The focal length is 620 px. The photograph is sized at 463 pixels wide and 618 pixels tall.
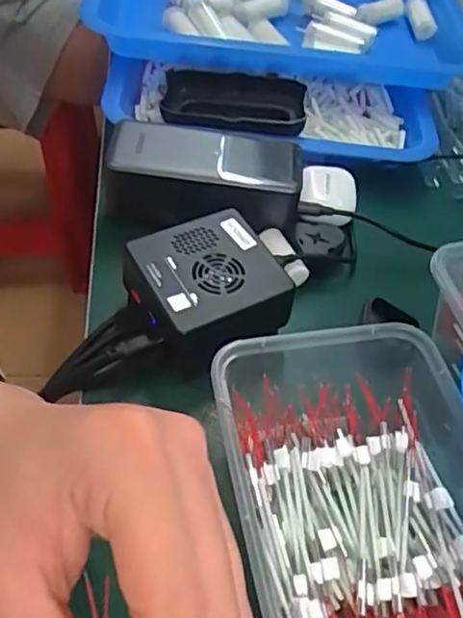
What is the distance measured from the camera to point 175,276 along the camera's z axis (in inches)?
13.54

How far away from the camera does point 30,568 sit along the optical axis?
0.504 feet

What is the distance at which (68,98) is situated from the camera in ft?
2.993

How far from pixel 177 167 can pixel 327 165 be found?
0.417ft

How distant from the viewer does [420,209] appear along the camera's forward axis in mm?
503

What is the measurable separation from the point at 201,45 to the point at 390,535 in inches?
14.80

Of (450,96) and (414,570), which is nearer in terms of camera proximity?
(414,570)

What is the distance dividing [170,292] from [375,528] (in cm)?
15.7

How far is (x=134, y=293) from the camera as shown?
1.189 ft

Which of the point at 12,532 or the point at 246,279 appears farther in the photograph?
the point at 246,279

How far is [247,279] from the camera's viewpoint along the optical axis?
34.8 centimetres

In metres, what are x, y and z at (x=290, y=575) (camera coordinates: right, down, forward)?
(0.025, 0.115, 0.270)

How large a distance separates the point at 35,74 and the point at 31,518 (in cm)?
81.6

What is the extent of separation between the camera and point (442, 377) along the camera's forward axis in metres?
0.310

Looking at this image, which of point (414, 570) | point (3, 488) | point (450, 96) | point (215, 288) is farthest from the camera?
point (450, 96)

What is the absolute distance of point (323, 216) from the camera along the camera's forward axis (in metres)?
0.434

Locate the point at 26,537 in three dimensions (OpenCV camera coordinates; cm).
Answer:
(-5.1, 5.7, 15.6)

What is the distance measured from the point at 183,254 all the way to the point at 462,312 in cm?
16.4

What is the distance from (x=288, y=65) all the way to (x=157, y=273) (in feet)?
0.802

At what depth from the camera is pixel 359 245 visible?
1.414 feet

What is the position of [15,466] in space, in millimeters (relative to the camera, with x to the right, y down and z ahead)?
(-56, 41, 165)

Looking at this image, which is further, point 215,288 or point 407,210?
point 407,210

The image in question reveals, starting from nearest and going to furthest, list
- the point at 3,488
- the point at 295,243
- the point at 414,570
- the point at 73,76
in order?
the point at 3,488
the point at 414,570
the point at 295,243
the point at 73,76
